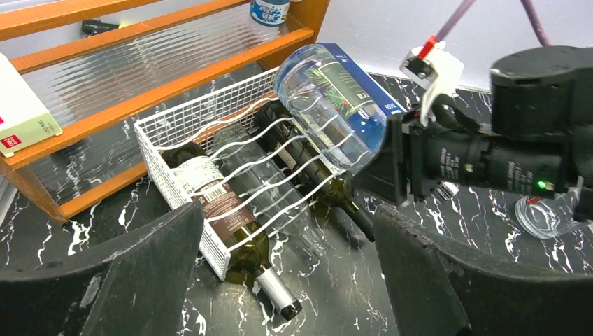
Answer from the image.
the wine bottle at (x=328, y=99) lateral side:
right
